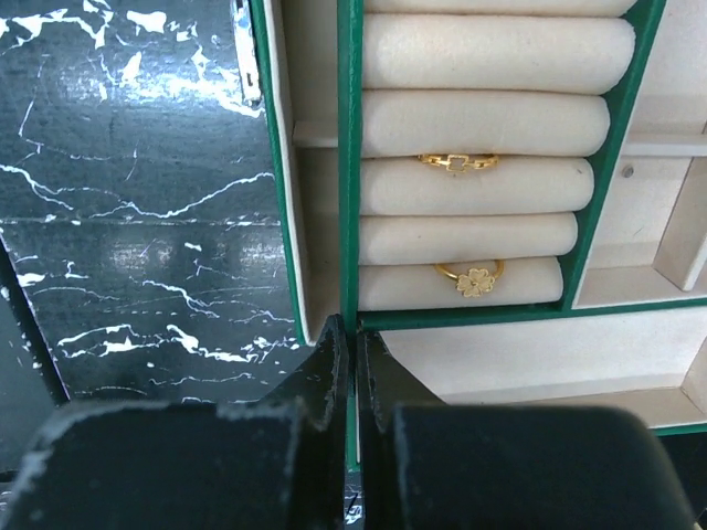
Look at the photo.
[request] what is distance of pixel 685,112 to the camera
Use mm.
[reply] It's roughly 129 mm from the lens.
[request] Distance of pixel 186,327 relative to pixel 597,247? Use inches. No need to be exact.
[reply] Around 8 in, point to point.
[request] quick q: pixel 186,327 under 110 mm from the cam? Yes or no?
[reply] no
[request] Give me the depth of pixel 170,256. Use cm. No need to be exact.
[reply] 22 cm or so.
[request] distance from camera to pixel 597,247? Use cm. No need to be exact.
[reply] 15 cm or so.
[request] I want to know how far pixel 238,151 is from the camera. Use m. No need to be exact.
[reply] About 0.20 m from the camera.
